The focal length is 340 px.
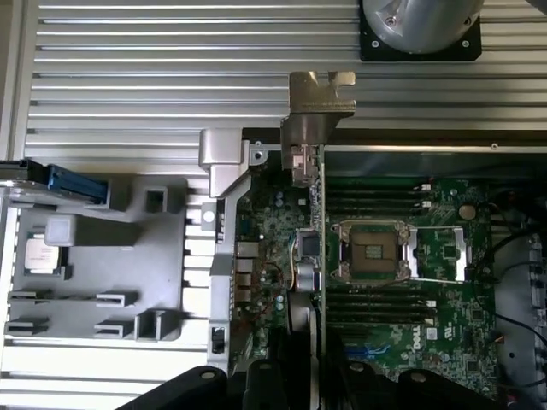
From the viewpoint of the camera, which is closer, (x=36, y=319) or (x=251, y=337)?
(x=251, y=337)

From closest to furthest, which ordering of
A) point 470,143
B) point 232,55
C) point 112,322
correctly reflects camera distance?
point 470,143, point 112,322, point 232,55

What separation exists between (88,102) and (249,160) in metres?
0.323

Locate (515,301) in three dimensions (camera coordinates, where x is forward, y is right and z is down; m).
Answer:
(0.405, 0.296, 0.112)

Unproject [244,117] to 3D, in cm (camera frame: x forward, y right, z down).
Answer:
(45.0, -3.7, -12.3)

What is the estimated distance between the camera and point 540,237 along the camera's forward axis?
40.0 cm

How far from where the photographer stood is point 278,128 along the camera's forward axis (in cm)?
27.0

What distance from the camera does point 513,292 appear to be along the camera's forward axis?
1.333 feet

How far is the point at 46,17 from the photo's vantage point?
0.483 m

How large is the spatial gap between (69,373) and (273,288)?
0.927 feet

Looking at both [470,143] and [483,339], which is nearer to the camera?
[470,143]

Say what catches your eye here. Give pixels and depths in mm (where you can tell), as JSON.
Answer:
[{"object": "processor socket", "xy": [369, 253], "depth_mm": 404}, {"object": "motherboard", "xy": [436, 325], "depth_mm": 394}, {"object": "gpu", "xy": [320, 248]}]

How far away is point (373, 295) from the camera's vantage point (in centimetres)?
39.8

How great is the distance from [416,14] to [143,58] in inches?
14.18

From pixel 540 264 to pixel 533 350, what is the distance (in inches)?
4.10

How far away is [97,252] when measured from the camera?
16.92 inches

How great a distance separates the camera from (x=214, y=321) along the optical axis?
0.840ft

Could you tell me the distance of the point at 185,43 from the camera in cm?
46.5
